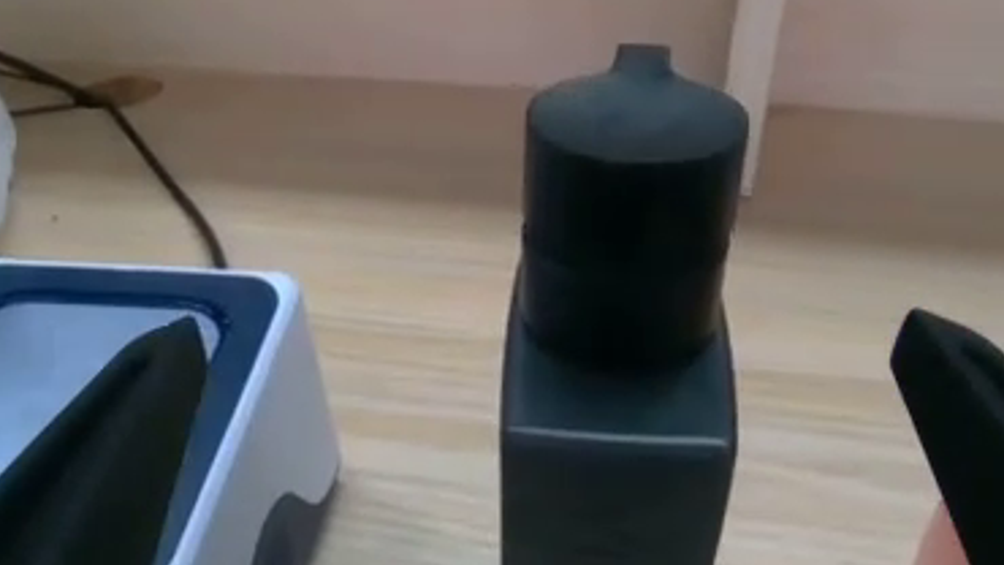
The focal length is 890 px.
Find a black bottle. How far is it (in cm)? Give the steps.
Location: (617, 384)
Opposite edges: (504, 416), (737, 424)
Size in pixels = sqrt((737 - 504)**2 + (424 - 416)**2) = 233 px
Actual size ~ 3.5 cm
Depth = focal length * actual size / size in pixels = 890 * 3.5 / 233 = 13.4 cm
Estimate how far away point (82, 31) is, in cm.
52.3
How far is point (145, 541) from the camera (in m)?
0.102
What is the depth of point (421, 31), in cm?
47.4
